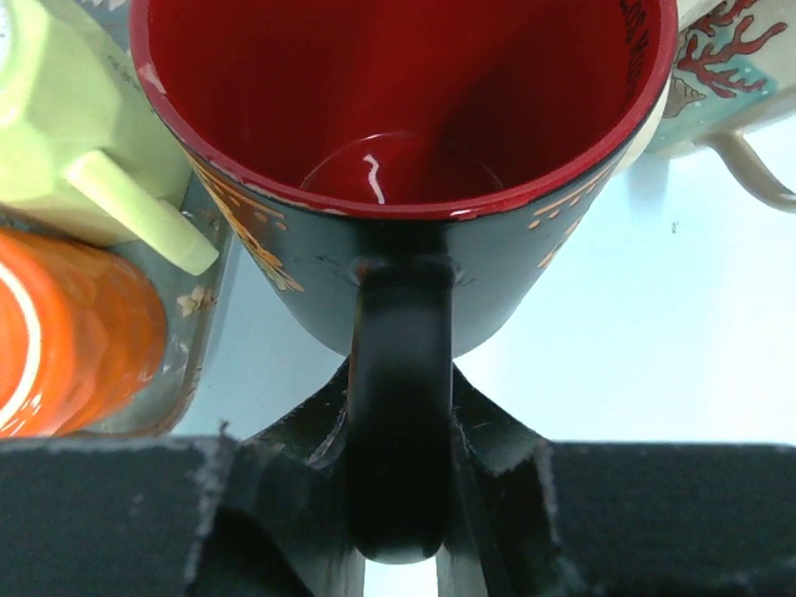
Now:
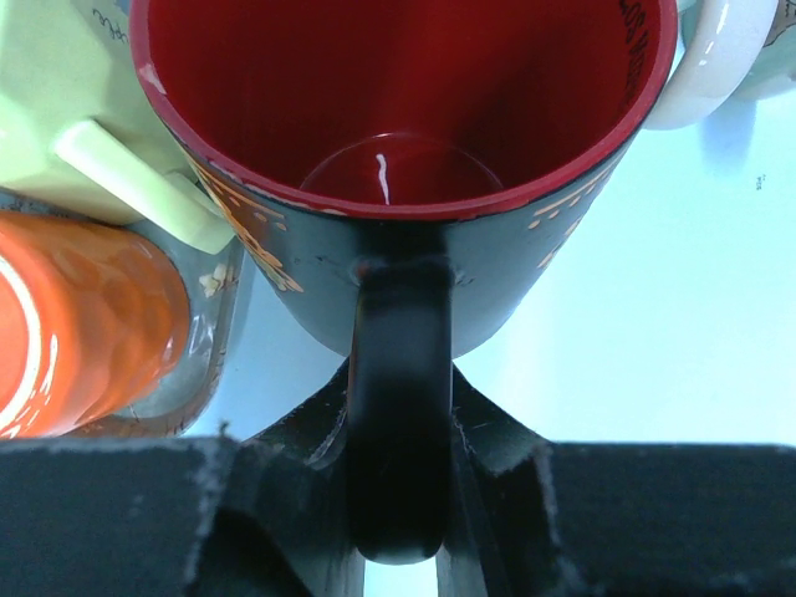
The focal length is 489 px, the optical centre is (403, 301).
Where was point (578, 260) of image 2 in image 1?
hidden
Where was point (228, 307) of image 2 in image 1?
[204, 327]
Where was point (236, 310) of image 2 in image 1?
[212, 329]
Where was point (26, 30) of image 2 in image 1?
[55, 73]
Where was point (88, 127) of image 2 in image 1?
[97, 156]
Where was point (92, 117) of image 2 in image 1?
[101, 148]
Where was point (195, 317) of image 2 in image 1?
[171, 336]
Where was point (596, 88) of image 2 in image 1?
moved
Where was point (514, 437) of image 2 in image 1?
on the gripper
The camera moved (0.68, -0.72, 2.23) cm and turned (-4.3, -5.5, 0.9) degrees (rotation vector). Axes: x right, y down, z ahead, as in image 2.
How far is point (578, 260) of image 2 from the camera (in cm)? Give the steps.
In image 1: hidden, so can't triangulate
Depth: about 23.4 cm
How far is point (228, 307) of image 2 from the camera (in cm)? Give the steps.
In image 1: (204, 327)
Lens distortion: small
Without the rotation = (204, 327) rotated by (4.3, 5.5, -0.9) degrees = (257, 293)
Disparity in x = 257 - 228 = 29 px
Pixels from centre = 257 - 403 = -146 px
Depth = (focal length * move right - pixels from centre * move ahead) / disparity = (489 * 0.68 - (-146) * 2.23) / 29 = (332.52 - (-325.58)) / 29 = 658.1 / 29 = 22.7 cm
